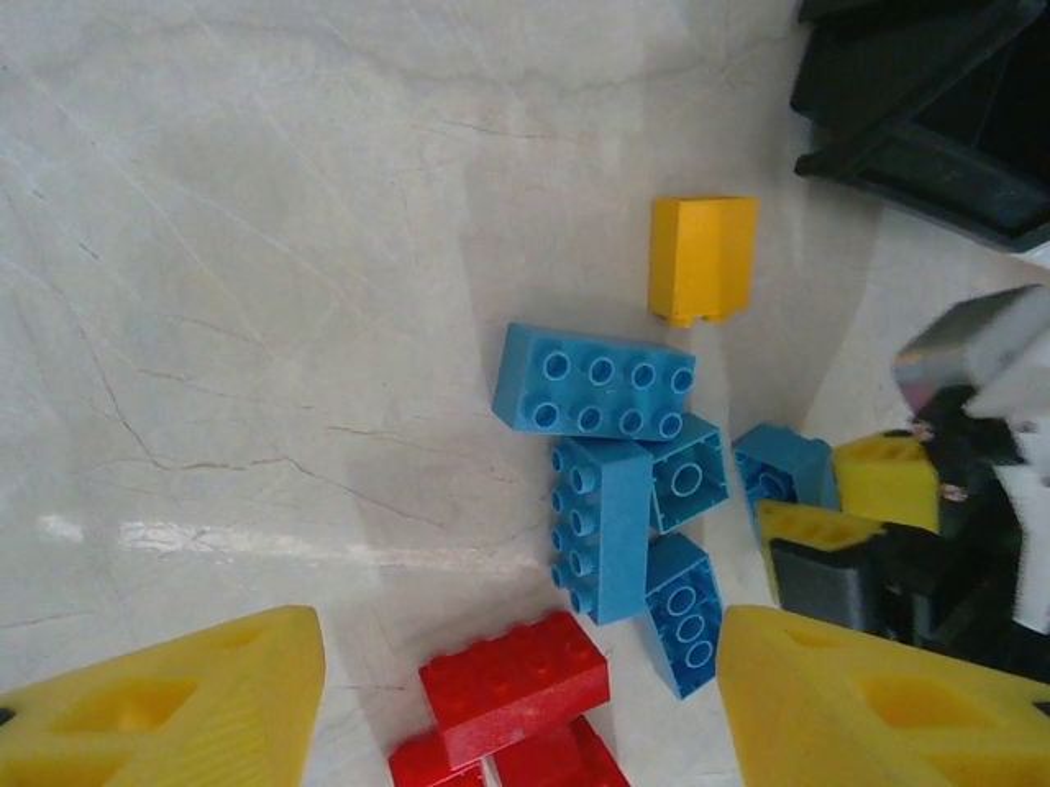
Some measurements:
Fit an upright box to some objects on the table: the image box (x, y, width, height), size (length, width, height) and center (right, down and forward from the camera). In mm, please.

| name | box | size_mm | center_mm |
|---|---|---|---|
| yellow toy block | [648, 197, 110, 131] | [41, 33, 16] | [59, -46, 223] |

